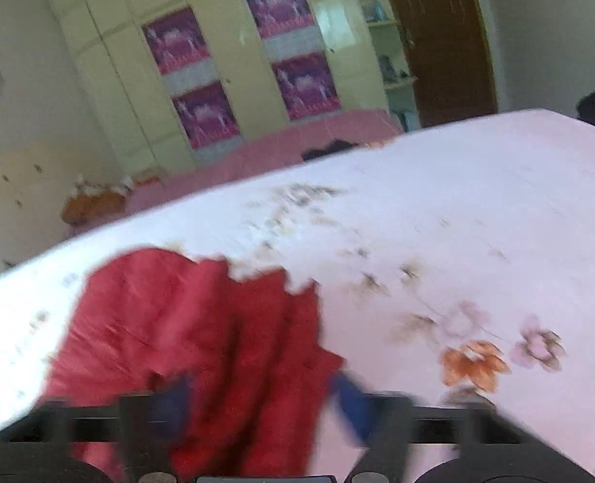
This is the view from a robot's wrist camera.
Q1. So is the surface at (283,322) further from the camera than 200 mm, would you say? True or false?
A1. True.

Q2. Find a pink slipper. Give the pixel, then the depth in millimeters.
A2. This photo doesn't show any pink slipper.

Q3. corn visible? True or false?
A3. False.

Q4. Out of the pink cover @ (264,154) and the surface at (429,142), which one is the farther away? Answer in a sentence.
A4. The pink cover @ (264,154) sits farther back.

